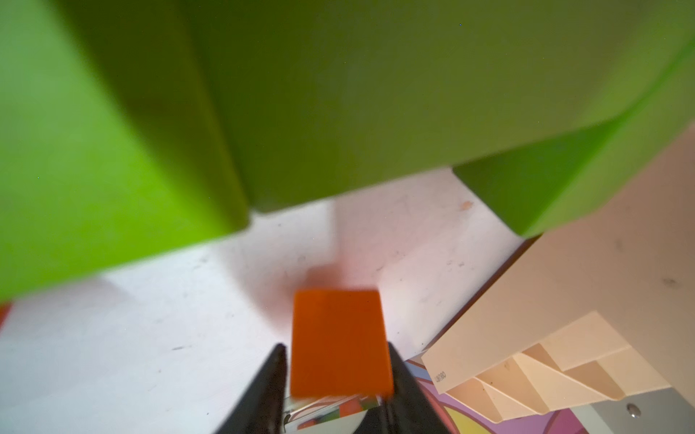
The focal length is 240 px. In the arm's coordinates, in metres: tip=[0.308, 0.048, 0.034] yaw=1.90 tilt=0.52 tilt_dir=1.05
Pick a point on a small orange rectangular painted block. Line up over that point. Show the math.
Small orange rectangular painted block: at (339, 330)
Going straight down, the gripper lands at: (318, 294)
Offset right in the picture ≈ 0.002 m
Offset up in the picture ≈ 0.021 m (measured in the arm's xy plane; from this camera angle, the point appears below the landing spot)
Picture right, in the arm's axes = (cos(yaw), sin(yaw)) = (cos(1.90), sin(1.90)) = (-0.323, 0.946)
Picture up, in the arm's axes = (-sin(yaw), cos(yaw)) = (-0.946, -0.323)
Move = offset right × picture right + offset up × picture up = 0.002 × (-0.323, 0.946) + 0.021 × (-0.946, -0.323) = (-0.021, -0.005) m
Target = tip + move = (0.308, 0.048) + (-0.021, -0.005) = (0.287, 0.043) m
Length of the move = √((-0.021)² + (-0.005)²) = 0.022 m
Lined up already (within 0.02 m)? 0.022 ≥ 0.02, so no
